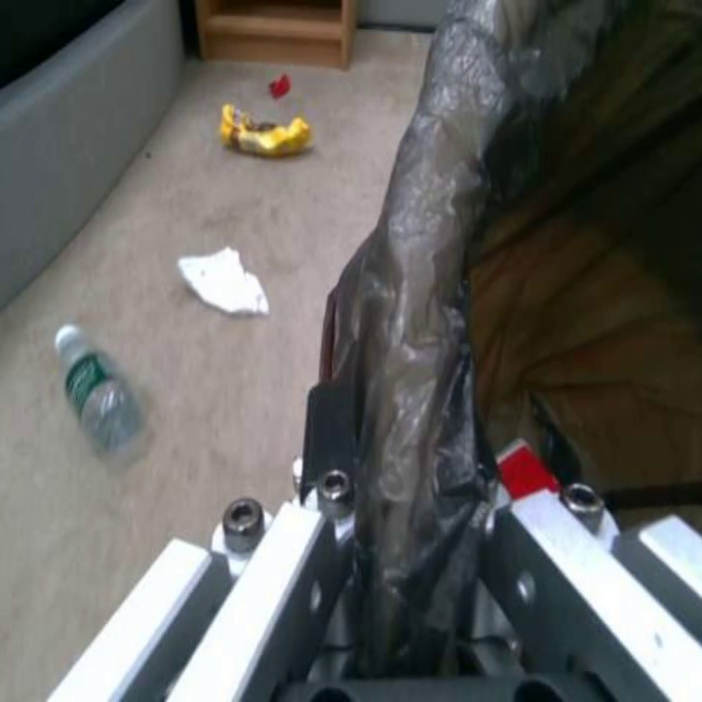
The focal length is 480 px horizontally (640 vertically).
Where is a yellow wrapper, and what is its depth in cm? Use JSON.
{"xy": [264, 133], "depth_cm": 89.5}
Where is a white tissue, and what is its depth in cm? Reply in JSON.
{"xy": [225, 282], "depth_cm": 65.2}
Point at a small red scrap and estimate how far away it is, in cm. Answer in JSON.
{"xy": [280, 86], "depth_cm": 110.5}
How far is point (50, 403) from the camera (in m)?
0.507
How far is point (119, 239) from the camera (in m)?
0.741
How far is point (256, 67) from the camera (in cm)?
117.9
